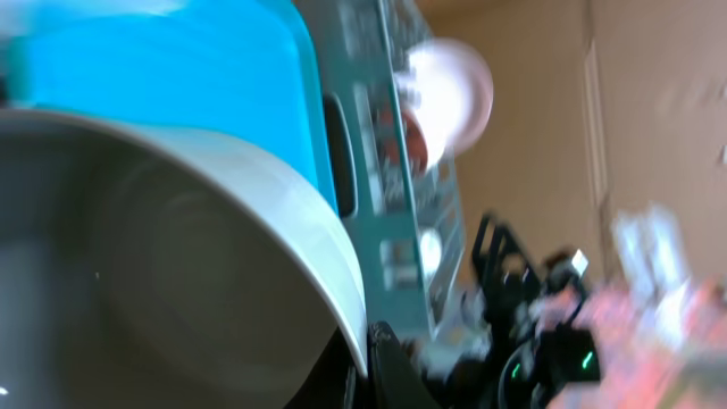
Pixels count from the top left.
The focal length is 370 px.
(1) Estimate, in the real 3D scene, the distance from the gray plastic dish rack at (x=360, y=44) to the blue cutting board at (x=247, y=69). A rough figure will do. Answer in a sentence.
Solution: The gray plastic dish rack at (x=360, y=44) and the blue cutting board at (x=247, y=69) sit about 0.16m from each other.
